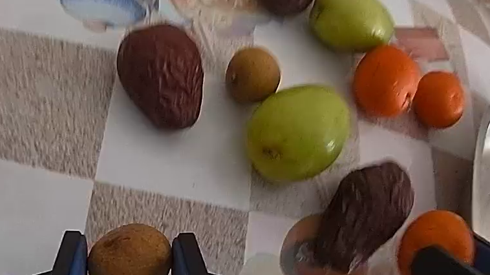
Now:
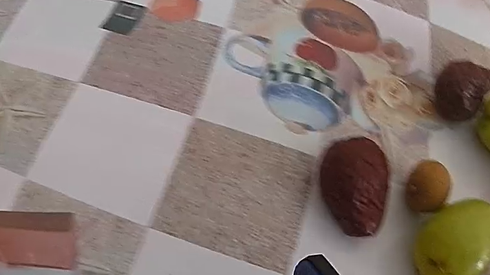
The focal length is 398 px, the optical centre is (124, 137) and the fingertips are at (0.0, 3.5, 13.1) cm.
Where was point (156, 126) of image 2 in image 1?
out of view
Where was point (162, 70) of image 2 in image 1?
out of view
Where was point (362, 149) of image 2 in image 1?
[164, 33]
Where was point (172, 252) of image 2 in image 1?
out of view
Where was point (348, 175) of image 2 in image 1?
[149, 59]
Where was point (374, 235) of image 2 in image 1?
[192, 127]
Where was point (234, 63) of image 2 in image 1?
out of view
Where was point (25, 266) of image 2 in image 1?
out of view
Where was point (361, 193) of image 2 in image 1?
[166, 78]
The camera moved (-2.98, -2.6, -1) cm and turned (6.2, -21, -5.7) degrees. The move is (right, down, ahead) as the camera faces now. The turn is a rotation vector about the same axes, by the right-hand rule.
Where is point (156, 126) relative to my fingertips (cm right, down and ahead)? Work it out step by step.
Match in image 1: out of view, so can't triangulate
Estimated depth ≈ 20.1 cm
Right of the camera = (x - centre x) * depth / focal length = (156 - 124) * 20.1 / 398 = 1.6 cm
Down from the camera = (y - centre y) * depth / focal length = (126 - 137) * 20.1 / 398 = -0.6 cm
Offset = (right, down, depth) - fingertips = (1.6, -0.6, 20.1) - (0.0, 3.5, 13.1) = (1.6, -4.1, 7.0) cm
Between the fingers? no
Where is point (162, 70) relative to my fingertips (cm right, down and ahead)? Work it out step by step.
Match in image 1: out of view, so can't triangulate
Estimated depth ≈ 21.6 cm
Right of the camera = (x - centre x) * depth / focal length = (162 - 124) * 21.6 / 398 = 2.1 cm
Down from the camera = (y - centre y) * depth / focal length = (70 - 137) * 21.6 / 398 = -3.6 cm
Offset = (right, down, depth) - fingertips = (2.1, -3.6, 21.6) - (0.0, 3.5, 13.1) = (2.1, -7.1, 8.5) cm
Between the fingers? no
